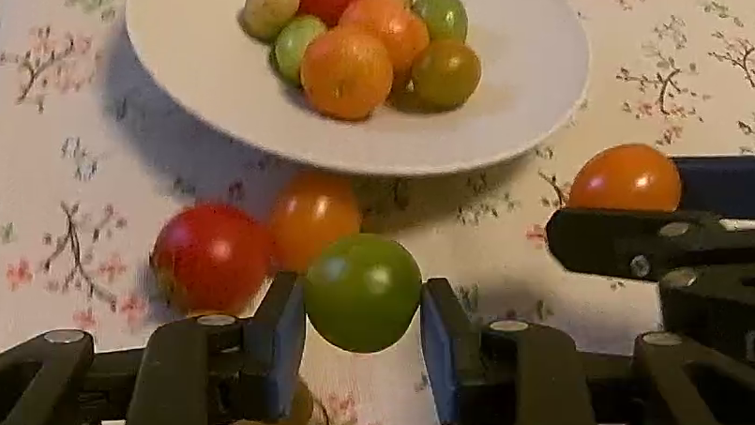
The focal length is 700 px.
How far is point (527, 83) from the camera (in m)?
0.302
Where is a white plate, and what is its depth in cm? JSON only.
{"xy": [503, 109], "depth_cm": 28.7}
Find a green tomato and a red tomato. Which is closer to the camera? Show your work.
Green tomato: at (364, 293), depth ≈ 14.3 cm
Red tomato: at (211, 257), depth ≈ 21.6 cm
Depths: 14.3 < 21.6
Closer to the camera: green tomato
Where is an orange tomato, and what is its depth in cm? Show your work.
Location: (315, 219)
Edge pixels: (272, 243), (352, 188)
Size in pixels = √((352 − 272)² + (243 − 188)²) = 97 px
Real size ≈ 3.4 cm
Distance from the camera = focal length × real size / size in pixels = 700 × 3.4 / 97 = 24.5 cm
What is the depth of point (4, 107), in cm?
28.3
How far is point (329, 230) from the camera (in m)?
0.240
